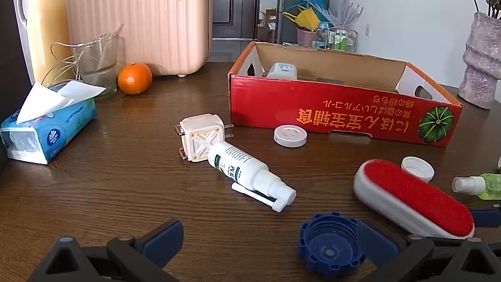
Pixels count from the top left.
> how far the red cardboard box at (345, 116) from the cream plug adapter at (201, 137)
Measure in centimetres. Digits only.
17.9
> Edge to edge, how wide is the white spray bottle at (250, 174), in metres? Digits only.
0.034
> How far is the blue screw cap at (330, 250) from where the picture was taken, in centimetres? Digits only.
19.3
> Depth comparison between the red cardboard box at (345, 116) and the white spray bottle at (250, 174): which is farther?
red cardboard box
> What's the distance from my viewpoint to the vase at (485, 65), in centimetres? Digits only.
48.2
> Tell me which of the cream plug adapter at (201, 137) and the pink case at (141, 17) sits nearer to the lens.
cream plug adapter
